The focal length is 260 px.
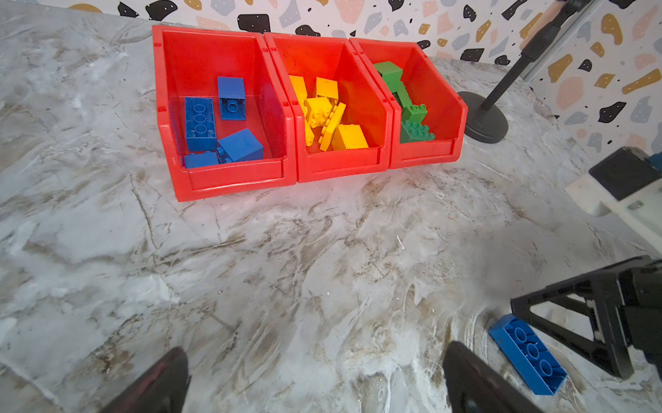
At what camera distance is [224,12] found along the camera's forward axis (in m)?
0.447

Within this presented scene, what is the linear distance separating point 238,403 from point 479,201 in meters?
0.379

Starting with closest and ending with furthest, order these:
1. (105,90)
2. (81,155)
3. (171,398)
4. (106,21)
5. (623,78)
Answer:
(171,398) < (81,155) < (105,90) < (106,21) < (623,78)

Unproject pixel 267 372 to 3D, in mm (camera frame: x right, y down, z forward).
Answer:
(-53, 130, 211)

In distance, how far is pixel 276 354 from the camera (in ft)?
0.719

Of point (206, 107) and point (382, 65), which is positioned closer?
point (206, 107)

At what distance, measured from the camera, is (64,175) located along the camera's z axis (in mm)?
243

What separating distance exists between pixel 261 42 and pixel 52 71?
25.8 centimetres

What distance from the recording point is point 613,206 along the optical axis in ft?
0.692

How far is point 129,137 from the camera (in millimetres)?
286

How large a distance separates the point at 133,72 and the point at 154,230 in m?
0.232

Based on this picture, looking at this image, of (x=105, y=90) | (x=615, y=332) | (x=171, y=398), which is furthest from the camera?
(x=105, y=90)

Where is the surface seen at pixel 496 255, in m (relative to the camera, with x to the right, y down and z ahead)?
(0.212, 0.059, 0.348)

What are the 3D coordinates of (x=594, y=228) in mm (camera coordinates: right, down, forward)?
(413, 32, 435)

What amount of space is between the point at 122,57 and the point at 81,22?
9.1 centimetres

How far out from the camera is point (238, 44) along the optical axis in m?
0.313

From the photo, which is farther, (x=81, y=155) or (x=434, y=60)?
(x=434, y=60)

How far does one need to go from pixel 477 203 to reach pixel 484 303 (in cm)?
13.9

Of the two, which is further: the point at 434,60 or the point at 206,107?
the point at 434,60

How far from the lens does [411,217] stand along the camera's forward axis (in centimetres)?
34.1

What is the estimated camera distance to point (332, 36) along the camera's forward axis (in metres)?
0.527

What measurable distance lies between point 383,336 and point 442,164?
0.268 meters

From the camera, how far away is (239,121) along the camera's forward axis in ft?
1.119
